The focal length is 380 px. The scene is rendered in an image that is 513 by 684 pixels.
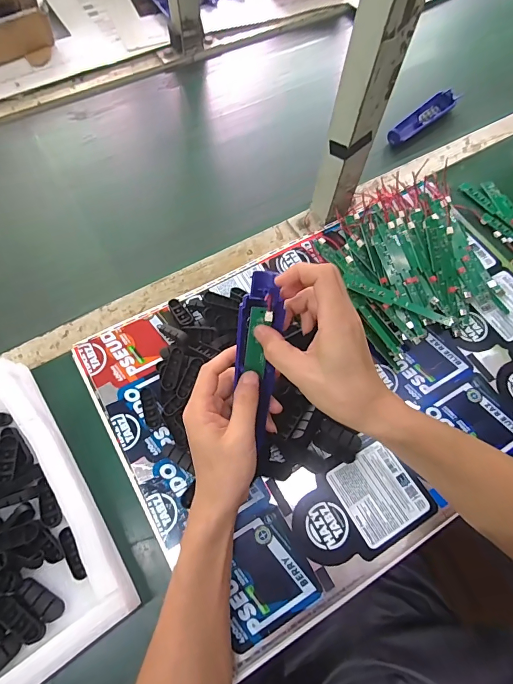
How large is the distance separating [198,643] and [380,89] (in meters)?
0.531

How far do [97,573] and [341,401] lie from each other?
0.864 feet

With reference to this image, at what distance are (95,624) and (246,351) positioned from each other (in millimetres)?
260

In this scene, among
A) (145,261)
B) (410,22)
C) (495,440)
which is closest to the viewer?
(410,22)

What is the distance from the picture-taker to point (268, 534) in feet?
1.247

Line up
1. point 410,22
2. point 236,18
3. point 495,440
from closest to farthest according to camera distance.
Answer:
point 410,22, point 495,440, point 236,18

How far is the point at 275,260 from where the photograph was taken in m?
0.515

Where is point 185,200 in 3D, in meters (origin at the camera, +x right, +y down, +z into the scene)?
(-0.118, -0.234, 0.623)

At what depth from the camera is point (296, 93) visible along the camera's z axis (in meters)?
0.649

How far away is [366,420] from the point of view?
29.2cm

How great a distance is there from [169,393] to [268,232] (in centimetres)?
28.0

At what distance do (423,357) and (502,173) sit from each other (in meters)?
0.373

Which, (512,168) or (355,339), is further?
(512,168)

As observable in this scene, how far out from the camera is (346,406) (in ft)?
0.957

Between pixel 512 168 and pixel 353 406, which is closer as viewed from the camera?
pixel 353 406

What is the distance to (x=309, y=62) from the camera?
0.694 meters

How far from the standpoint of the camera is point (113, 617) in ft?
1.044

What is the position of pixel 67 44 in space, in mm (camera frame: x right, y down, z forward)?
(-355, -560, 708)

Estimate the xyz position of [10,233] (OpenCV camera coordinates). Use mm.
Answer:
(-357, -158, 545)

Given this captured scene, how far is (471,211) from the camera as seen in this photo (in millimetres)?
571

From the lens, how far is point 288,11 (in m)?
0.803

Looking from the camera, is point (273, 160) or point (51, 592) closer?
point (51, 592)

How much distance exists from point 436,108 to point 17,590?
89.7cm
